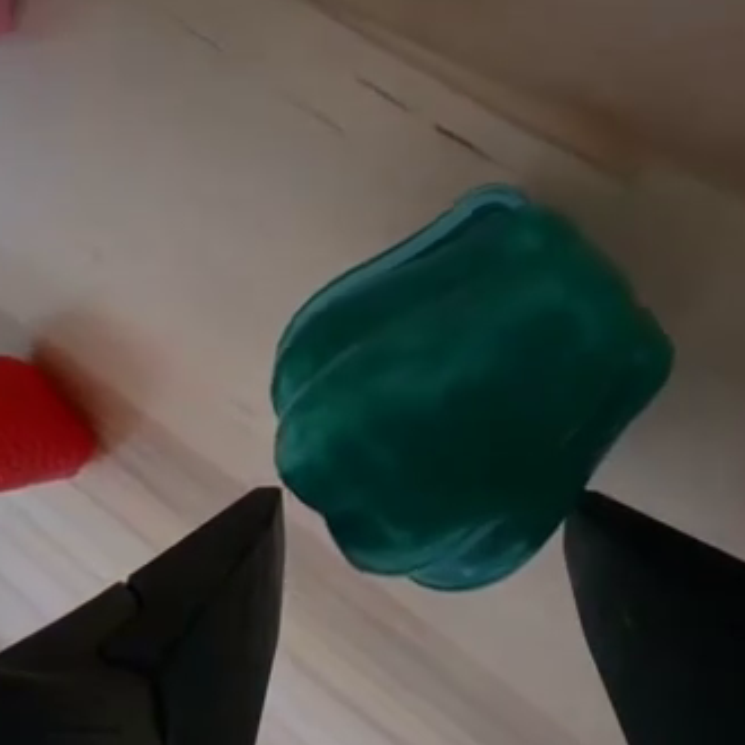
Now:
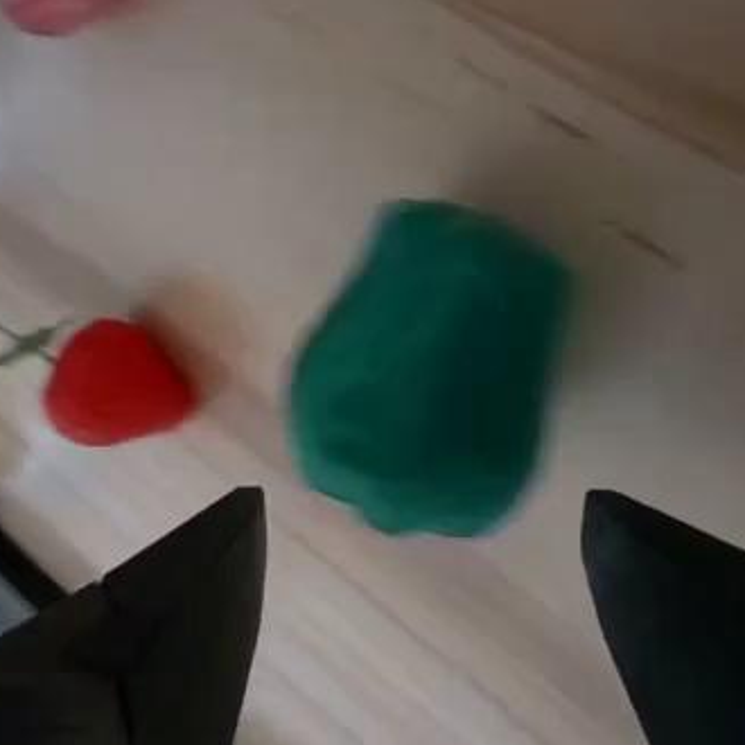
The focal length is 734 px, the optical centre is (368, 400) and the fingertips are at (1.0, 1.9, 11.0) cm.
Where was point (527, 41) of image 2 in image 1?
[424, 58]
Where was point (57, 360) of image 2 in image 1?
out of view
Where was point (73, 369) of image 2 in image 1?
out of view
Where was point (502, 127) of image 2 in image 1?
[407, 145]
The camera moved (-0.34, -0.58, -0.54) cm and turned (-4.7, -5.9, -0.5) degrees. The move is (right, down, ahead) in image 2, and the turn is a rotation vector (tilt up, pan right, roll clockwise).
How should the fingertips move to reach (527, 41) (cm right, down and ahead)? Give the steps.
In image 1: (424, 58)
Lens distortion: small
Corrected for the turn = (424, 58) rotated by (4.7, 5.9, 0.5) degrees = (509, -23)
Parallax in y = -23 - 41 = -64 px
Pixels from centre = -23 - 400 = -423 px
Depth = (focal length * move down - pixels from centre * move ahead) / parallax = (734 * (-0.58) - (-423) * (-0.54)) / (-64) = (-425.72 - 228.42) / (-64) = -654.14 / (-64) = 10.2 cm
Right of the camera = (x - centre x) * depth / focal length = (527 - 368) * 10.2 / 734 = 2.2 cm
Down from the camera = (y - centre y) * depth / focal length = (41 - 400) * 10.2 / 734 = -5.0 cm
From the fingertips = (right, down, depth) - fingertips = (2.2, -5.0, 10.2) - (1.0, 1.9, 11.0) = (1.2, -6.9, -0.8) cm
Would the fingertips close on that exact spot? no
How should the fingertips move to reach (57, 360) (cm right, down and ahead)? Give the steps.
In image 1: out of view, so can't triangulate
Depth by eye ~ 20.4 cm
Right of the camera = (x - centre x) * depth / focal length = (57 - 368) * 20.4 / 734 = -8.6 cm
Down from the camera = (y - centre y) * depth / focal length = (360 - 400) * 20.4 / 734 = -1.1 cm
From the fingertips = (right, down, depth) - fingertips = (-8.6, -1.1, 20.4) - (1.0, 1.9, 11.0) = (-9.6, -3.0, 9.4) cm
Would the fingertips close on that exact spot? no
